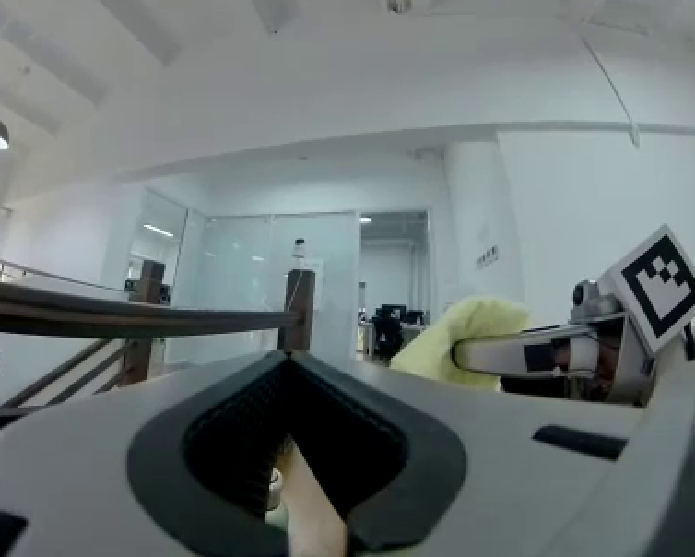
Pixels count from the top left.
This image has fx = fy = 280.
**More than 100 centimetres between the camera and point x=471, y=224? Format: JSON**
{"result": true}

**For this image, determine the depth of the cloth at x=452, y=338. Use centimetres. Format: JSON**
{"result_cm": 23.5}

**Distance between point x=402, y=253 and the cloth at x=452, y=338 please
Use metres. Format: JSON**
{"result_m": 4.870}

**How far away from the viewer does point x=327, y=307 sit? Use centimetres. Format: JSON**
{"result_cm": 389.1}

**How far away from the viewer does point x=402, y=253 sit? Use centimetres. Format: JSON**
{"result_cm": 499.7}

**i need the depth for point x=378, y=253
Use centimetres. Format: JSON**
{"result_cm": 506.8}

